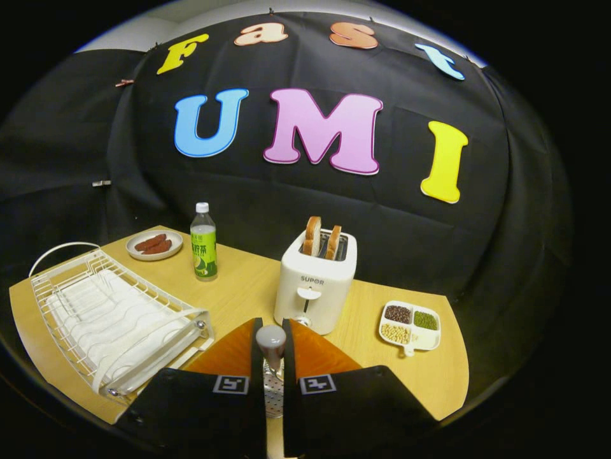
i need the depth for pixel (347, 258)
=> About 34.5 cm.
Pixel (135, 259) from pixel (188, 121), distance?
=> About 58.3 cm.
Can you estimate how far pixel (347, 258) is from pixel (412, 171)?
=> About 42.1 cm.
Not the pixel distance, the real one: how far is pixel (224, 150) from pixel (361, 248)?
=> About 57.4 cm.
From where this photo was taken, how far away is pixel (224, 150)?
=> About 60.4 cm.
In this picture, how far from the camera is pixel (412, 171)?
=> About 55.6 cm.
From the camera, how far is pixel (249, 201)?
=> About 64.9 cm.
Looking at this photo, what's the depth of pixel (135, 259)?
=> About 46.3 cm.
